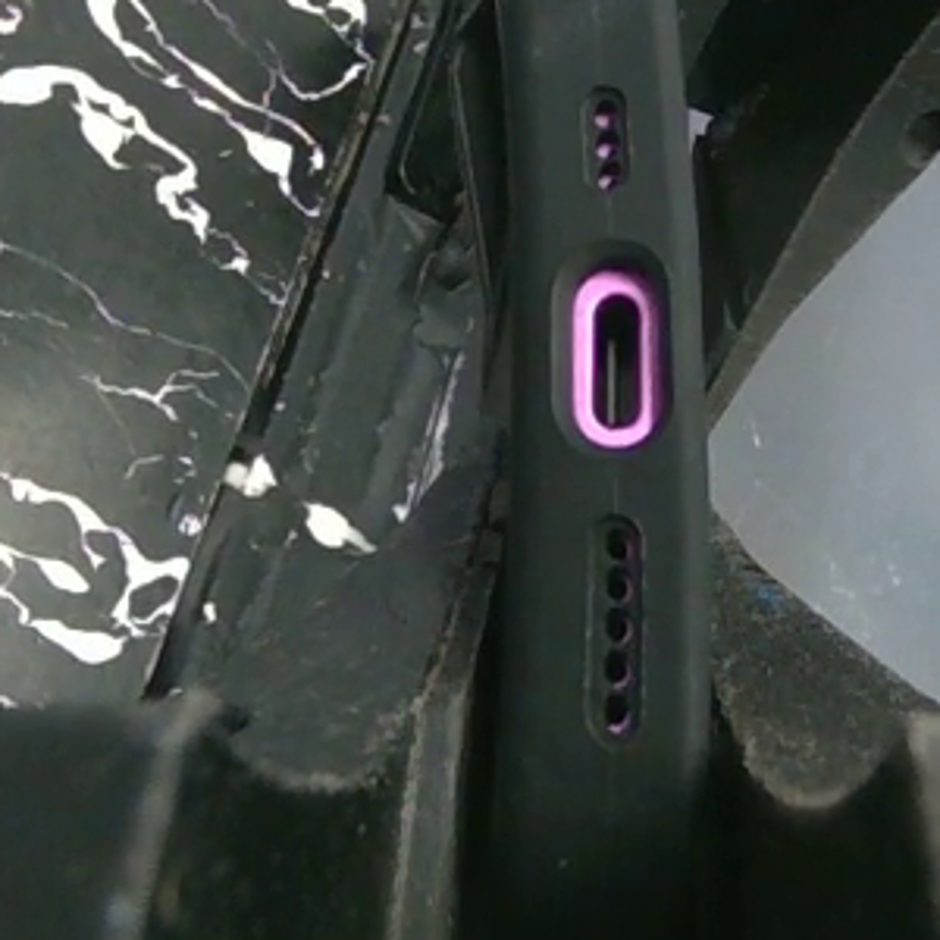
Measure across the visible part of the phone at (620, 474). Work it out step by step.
True size ≈ 1.2 cm
Edge pixels: (510, 473), (704, 475)
Size in the image = √((704 − 510)² + (475 − 473)²) = 194 px
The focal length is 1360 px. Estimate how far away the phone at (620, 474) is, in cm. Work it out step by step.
Distance from the camera = focal length × true size ÷ size in the image = 1360 × 1.2 ÷ 194 = 8.4 cm
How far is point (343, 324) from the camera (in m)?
0.476
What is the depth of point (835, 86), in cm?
20.9
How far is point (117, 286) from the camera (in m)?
0.416
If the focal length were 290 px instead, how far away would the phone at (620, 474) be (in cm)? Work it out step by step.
Distance from the camera = focal length × true size ÷ size in the image = 290 × 1.2 ÷ 194 = 1.8 cm
